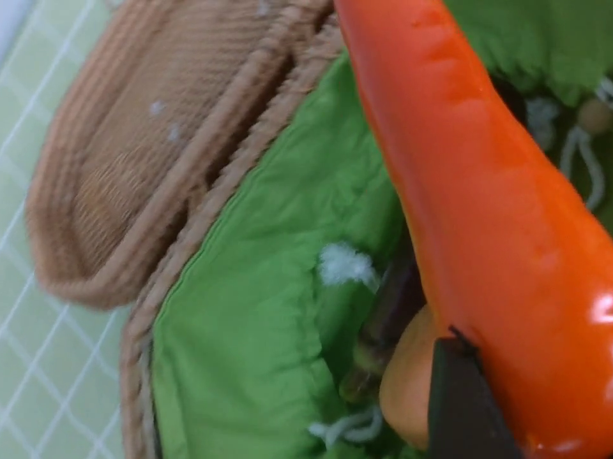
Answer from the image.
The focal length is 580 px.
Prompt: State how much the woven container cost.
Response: I can't tell the container's price from the photo.

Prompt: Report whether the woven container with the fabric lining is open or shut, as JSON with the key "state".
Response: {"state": "open"}

Prompt: Of the spot at (443, 428) and the spot at (401, 122), which one is farther from the camera?
Response: the spot at (401, 122)

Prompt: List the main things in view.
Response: glossy orange carrot-like item, green fabric-lined woven basket, dark stick-like item, round tan item, white cords, checked surface

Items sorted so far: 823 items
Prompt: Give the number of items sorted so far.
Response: 823 items

Prompt: What is the direct line distance between the glossy orange carrot at (493, 223) and the spot at (401, 122) (cm)?
Response: approximately 3.2 centimetres

Prompt: depth from camera for the spot at (251, 78)
Report lengths in cm.
Response: approximately 24.7 centimetres

Prompt: How far back from the lens is the glossy orange carrot at (493, 223) (cm)?
Response: approximately 10.0 centimetres

